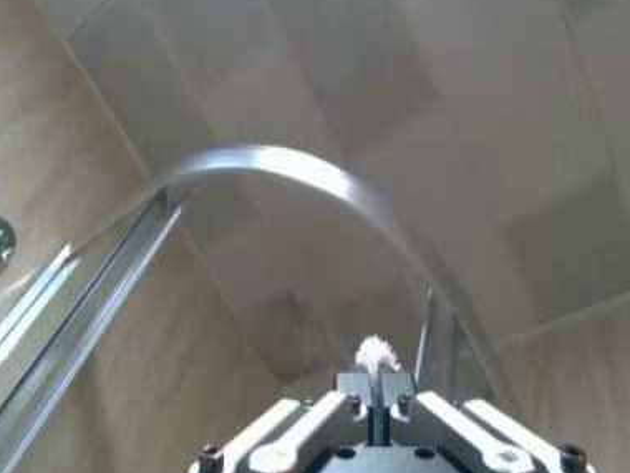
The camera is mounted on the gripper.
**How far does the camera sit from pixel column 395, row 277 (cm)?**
160.8 cm

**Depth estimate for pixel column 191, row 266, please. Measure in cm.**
177.0 cm

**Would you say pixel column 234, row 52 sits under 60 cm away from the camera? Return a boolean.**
false

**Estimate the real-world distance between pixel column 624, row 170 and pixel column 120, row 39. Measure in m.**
1.350 m

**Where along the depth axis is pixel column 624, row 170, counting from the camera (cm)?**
127.9 cm

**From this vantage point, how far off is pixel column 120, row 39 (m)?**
1.519 m

